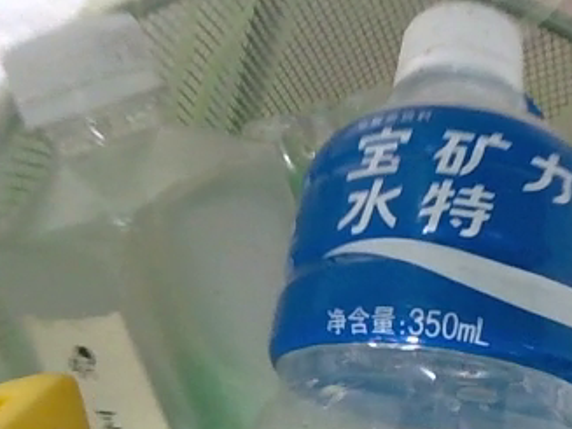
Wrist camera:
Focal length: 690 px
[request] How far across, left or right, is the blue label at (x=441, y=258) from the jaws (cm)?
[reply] 1.5 centimeters right
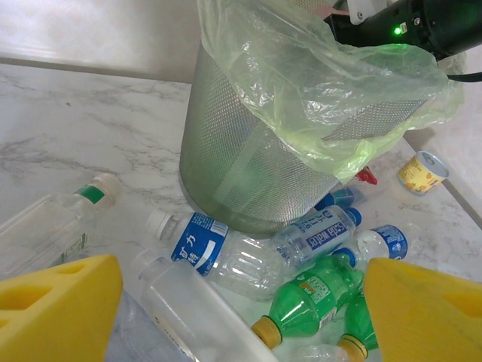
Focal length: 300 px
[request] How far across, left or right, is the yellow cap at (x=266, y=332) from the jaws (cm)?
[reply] 2.4 centimeters right
